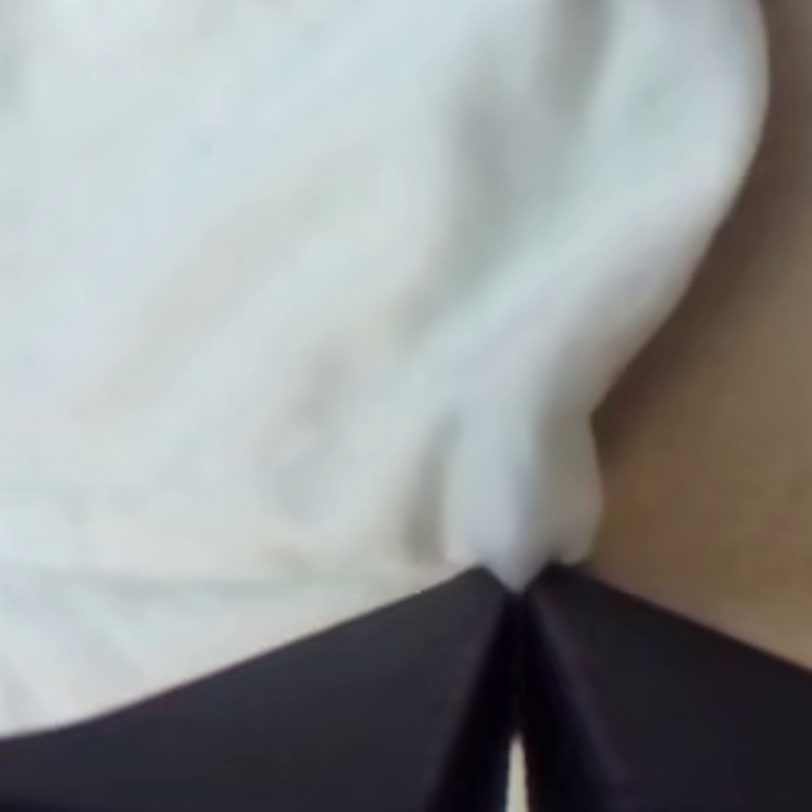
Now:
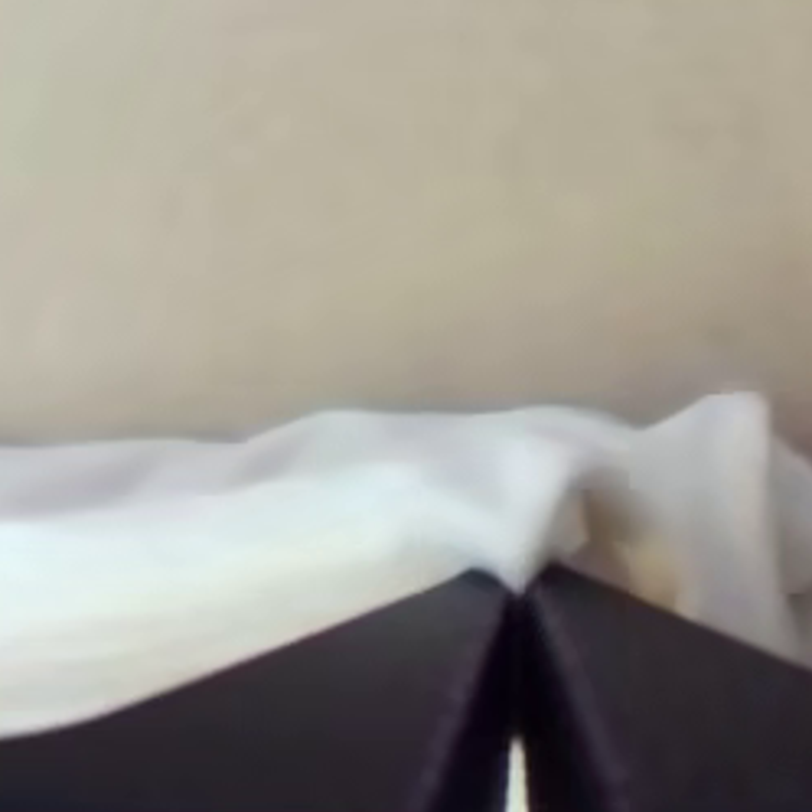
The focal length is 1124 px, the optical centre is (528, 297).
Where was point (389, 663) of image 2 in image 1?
on the gripper
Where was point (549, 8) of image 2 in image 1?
out of view
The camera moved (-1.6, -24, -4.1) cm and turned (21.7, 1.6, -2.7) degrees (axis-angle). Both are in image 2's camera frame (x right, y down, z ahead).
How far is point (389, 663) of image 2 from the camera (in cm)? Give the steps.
In image 1: it moves with the camera, so can't triangulate
Depth ~ 7.4 cm
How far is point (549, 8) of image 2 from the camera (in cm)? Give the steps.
In image 1: out of view, so can't triangulate
Depth ~ 25.7 cm
